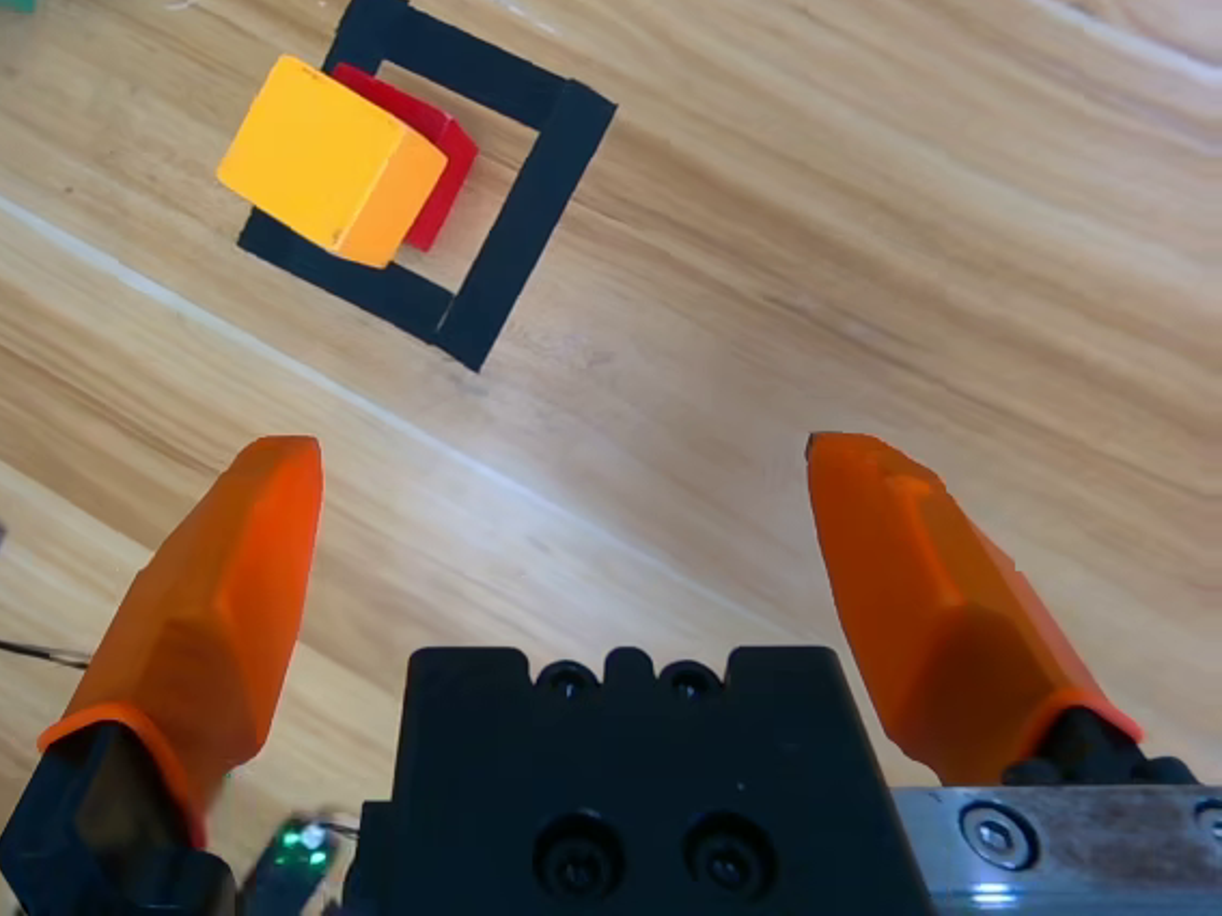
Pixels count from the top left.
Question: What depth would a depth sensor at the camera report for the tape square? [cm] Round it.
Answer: 29cm.

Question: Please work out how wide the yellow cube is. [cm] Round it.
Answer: 5cm.

